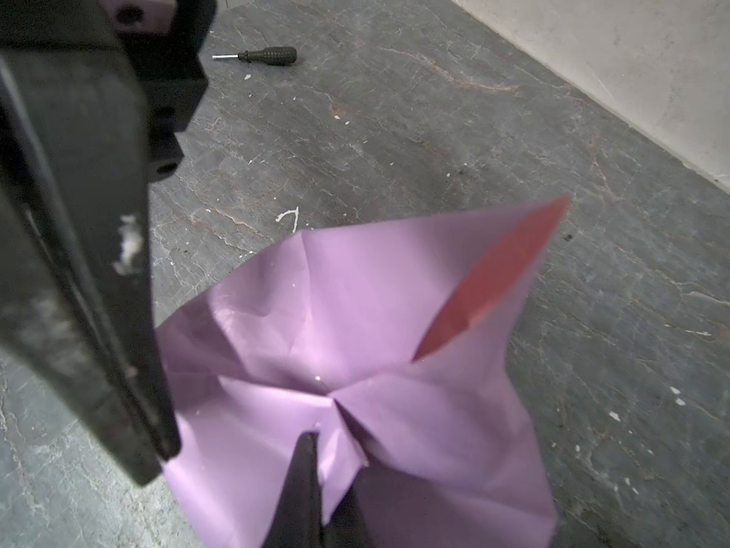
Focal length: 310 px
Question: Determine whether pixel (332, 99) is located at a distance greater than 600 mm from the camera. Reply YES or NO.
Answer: NO

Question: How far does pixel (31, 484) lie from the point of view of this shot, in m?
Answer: It's about 0.172 m away.

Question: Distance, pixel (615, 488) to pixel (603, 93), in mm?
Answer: Around 404 mm, point to point.

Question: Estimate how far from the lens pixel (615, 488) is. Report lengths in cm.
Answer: Roughly 23.1 cm from the viewpoint.

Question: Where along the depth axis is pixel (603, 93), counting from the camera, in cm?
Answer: That's 42.0 cm.

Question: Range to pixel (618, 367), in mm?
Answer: The camera is 267 mm from pixel (618, 367).

